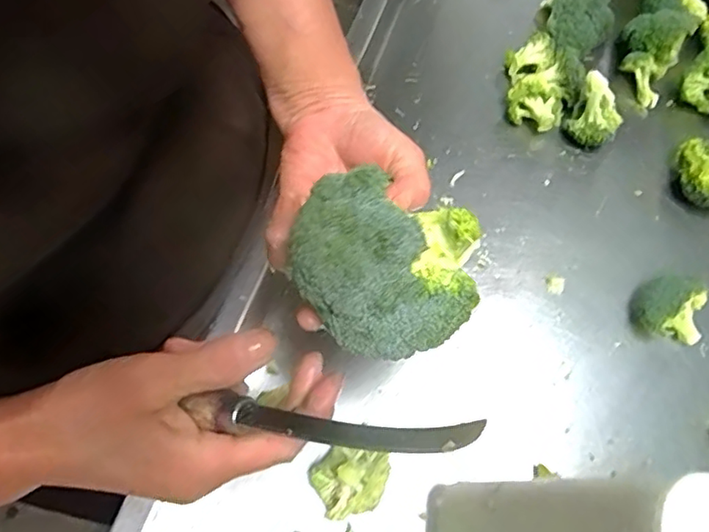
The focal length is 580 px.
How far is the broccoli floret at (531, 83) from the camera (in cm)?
52.0
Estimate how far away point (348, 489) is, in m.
0.355
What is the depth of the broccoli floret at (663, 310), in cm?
43.2
